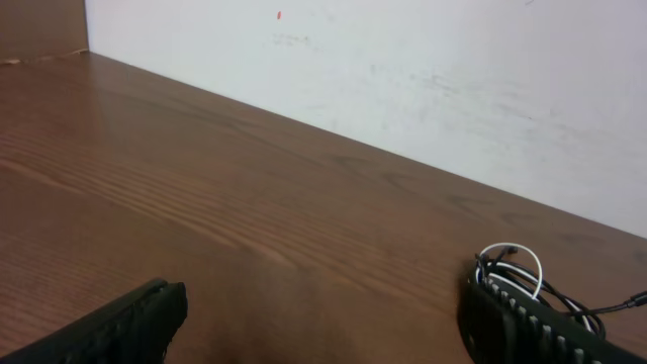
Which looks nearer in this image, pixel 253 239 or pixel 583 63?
pixel 253 239

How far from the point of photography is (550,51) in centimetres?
49.6

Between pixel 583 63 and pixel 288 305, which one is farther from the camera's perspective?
pixel 583 63

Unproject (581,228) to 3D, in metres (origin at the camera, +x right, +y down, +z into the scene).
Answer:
(0.456, 0.081, 0.580)

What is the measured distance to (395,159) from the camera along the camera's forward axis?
1.966 ft

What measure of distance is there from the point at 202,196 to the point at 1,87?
0.337 metres

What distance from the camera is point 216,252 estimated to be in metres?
0.310

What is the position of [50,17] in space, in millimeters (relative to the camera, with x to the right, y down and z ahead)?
(-455, -271, 536)

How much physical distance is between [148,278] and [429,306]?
0.852ft

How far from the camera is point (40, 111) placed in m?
0.416

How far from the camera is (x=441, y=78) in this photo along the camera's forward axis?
541mm

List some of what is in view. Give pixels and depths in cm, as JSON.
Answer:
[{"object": "scuffed white wall", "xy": [404, 71], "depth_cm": 54.6}]

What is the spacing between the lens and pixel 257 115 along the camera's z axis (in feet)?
1.928

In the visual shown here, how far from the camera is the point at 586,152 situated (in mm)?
561

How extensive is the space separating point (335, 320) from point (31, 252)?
251 mm

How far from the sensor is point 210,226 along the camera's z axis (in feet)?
1.095

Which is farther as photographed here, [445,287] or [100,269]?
[445,287]

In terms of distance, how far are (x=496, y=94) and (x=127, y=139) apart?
21.96 inches
